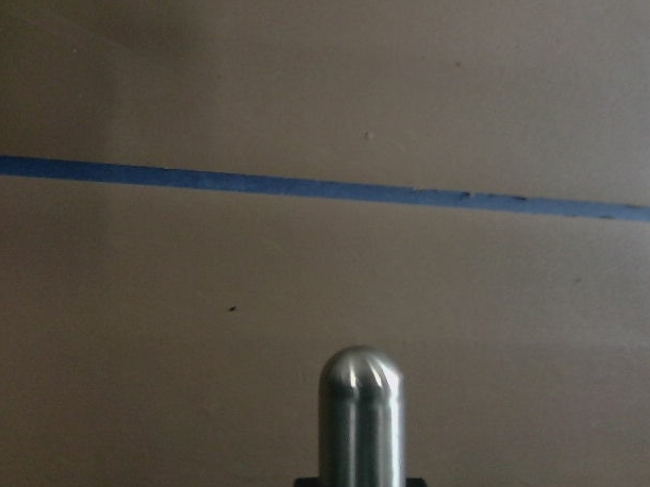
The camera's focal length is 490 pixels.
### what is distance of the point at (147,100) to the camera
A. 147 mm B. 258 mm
B

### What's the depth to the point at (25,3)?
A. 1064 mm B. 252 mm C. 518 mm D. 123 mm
B

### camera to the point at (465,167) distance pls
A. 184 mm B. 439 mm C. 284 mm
C

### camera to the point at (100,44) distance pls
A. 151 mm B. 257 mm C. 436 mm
B

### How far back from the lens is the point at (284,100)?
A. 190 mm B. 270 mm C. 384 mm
B

